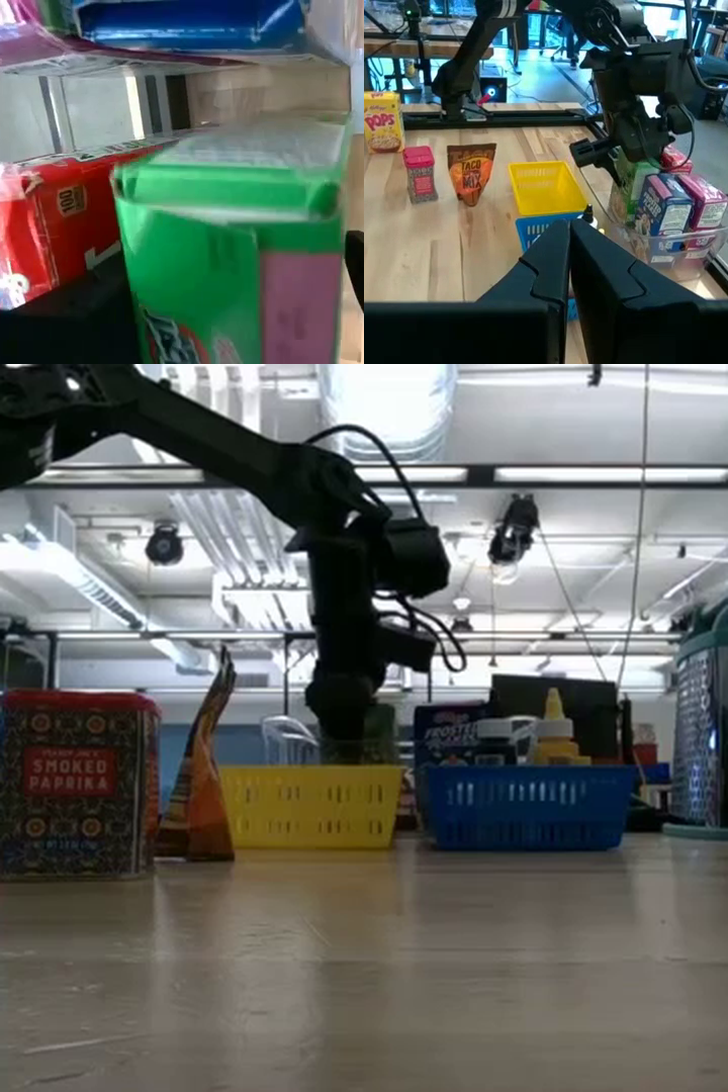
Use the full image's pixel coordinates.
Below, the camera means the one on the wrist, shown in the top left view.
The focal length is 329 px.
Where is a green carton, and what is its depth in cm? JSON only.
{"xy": [238, 252], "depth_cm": 5.4}
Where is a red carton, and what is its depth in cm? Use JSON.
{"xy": [15, 233], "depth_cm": 6.8}
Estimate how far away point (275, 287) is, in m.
0.056
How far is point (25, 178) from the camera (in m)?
0.067
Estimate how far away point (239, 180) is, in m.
0.052
